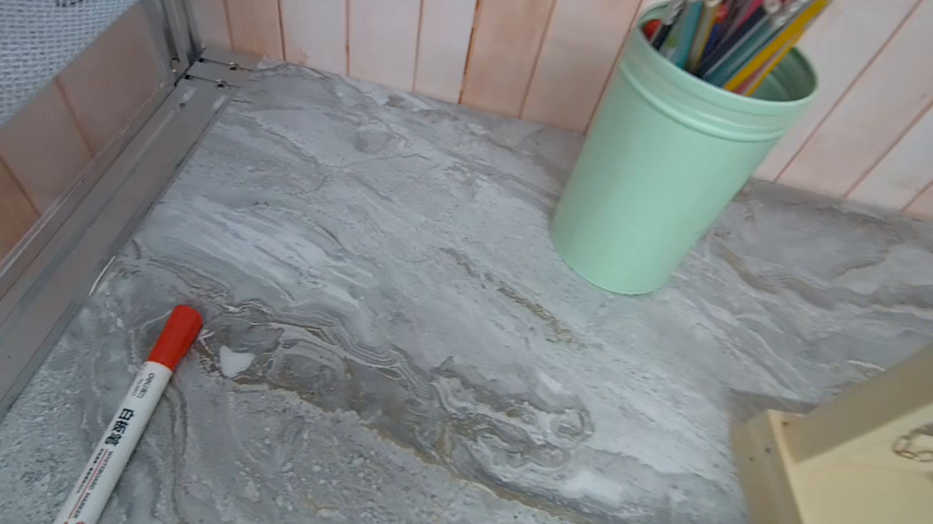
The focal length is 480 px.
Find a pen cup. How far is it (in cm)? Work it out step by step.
Position in the image: (680, 139)
Endpoints: (592, 123), (741, 186)
Size in pixels = √((741 - 592)² + (186 - 123)²) = 162 px
True size ≈ 9.5 cm
Depth = focal length × true size / size in pixels = 480 × 9.5 / 162 = 28.1 cm
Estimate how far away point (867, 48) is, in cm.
40.2
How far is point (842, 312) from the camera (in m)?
0.385
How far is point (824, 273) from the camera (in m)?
0.407
